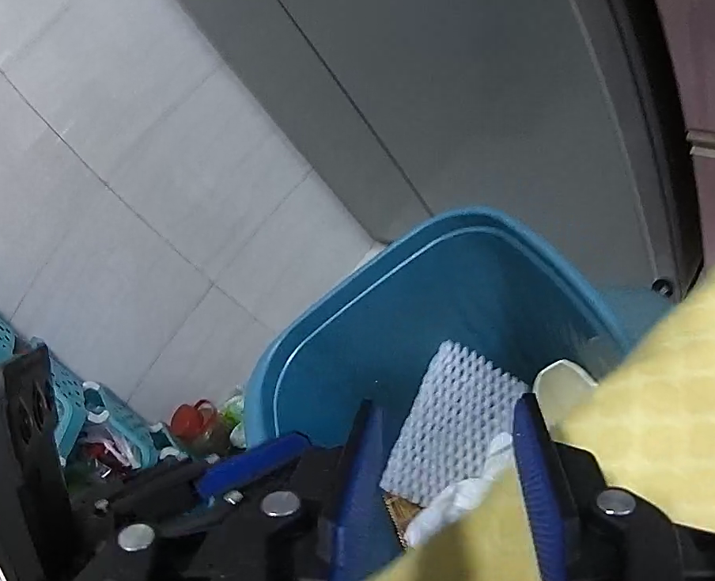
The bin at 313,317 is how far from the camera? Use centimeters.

Approx. 30.9cm

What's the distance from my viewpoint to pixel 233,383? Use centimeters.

Approx. 140.6cm

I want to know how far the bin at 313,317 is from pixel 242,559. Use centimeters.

Approx. 24.4cm

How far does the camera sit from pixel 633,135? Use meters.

Approx. 0.502m

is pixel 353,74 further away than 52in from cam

No

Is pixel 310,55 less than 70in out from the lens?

Yes

